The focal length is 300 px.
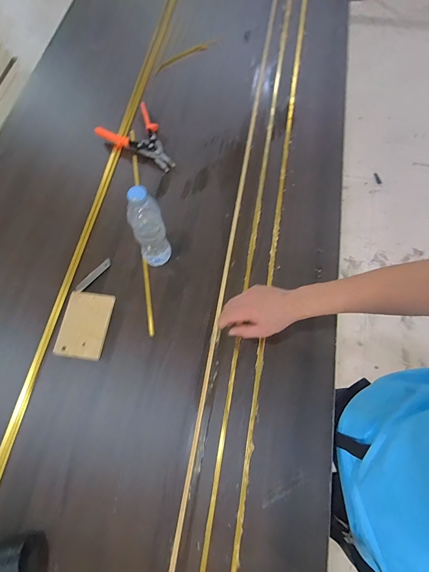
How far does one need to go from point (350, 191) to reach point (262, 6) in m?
1.11

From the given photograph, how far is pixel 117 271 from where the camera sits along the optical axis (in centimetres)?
68.4

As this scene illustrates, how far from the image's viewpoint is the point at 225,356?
2.003ft

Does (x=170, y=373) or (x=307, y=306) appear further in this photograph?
(x=170, y=373)

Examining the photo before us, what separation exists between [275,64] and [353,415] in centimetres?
100.6

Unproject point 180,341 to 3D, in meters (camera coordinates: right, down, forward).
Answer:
(-0.074, 0.121, 0.633)

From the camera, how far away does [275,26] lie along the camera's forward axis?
104.2cm

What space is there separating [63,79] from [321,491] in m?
2.03

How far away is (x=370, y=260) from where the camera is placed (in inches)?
65.84

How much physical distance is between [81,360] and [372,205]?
185.4 centimetres

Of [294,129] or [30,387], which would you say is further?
[294,129]

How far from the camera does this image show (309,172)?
0.81 meters

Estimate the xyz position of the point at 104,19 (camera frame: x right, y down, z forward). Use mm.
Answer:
(-475, -1140, 1329)

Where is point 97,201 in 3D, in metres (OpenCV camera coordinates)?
(-0.296, -0.209, 0.749)

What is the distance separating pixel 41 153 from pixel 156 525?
2.00 m

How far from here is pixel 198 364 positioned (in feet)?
2.03

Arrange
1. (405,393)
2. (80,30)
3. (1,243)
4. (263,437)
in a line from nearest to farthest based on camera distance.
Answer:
1. (405,393)
2. (263,437)
3. (1,243)
4. (80,30)

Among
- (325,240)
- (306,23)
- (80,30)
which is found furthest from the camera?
(80,30)

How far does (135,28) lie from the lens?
1335mm

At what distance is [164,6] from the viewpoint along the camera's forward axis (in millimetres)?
1206

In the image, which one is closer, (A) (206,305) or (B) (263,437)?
(B) (263,437)

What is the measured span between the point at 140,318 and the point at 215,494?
36.3cm

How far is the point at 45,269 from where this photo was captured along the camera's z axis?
102.7 centimetres
